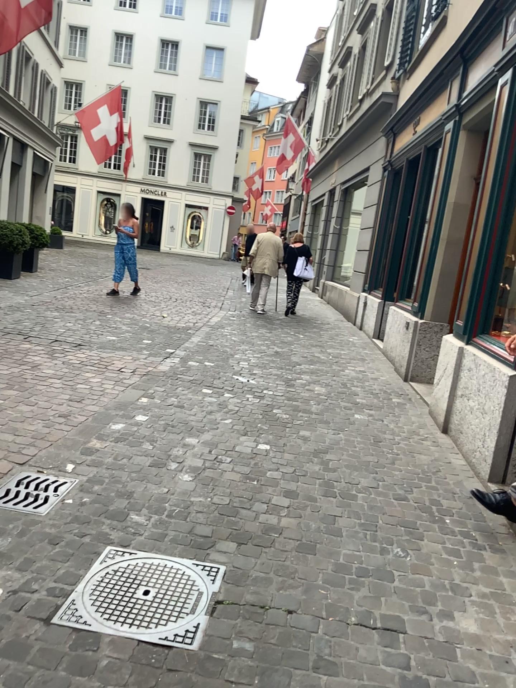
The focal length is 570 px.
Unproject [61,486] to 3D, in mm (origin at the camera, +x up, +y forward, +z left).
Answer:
(-756, 2877, 984)

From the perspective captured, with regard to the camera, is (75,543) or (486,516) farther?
(486,516)

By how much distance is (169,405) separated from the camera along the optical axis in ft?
14.1

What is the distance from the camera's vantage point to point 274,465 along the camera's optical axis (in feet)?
11.4

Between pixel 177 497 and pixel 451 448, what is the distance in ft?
6.96

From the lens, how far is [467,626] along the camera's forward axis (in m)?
2.15

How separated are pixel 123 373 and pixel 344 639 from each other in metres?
3.37

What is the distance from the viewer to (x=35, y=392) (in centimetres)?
417

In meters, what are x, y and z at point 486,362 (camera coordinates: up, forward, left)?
(-0.18, 3.89, -1.56)

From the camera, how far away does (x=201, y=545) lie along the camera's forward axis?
2.49 metres

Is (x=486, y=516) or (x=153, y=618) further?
(x=486, y=516)

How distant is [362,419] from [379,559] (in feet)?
6.82

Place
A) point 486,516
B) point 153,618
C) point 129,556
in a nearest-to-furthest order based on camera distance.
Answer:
point 153,618 → point 129,556 → point 486,516

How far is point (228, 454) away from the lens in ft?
11.7

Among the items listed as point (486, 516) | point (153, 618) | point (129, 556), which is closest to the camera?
point (153, 618)

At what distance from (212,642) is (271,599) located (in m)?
0.33

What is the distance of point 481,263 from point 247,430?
2287mm

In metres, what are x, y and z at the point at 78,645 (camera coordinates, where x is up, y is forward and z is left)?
(-0.98, 1.82, 0.57)

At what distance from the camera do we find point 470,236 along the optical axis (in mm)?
4652

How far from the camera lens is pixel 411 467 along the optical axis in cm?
365

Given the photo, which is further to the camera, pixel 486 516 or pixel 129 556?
pixel 486 516

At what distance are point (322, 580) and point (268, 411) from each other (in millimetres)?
2232

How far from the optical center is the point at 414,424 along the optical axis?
4.58 m
